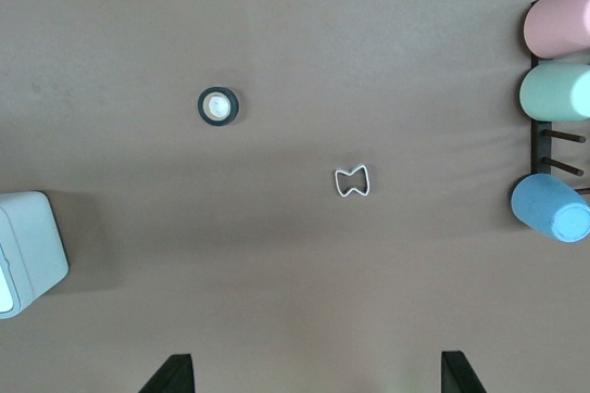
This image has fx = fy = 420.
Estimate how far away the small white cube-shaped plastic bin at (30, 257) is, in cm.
56.8
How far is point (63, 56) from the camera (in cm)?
56.8
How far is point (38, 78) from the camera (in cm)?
57.5
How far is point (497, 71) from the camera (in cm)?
57.6
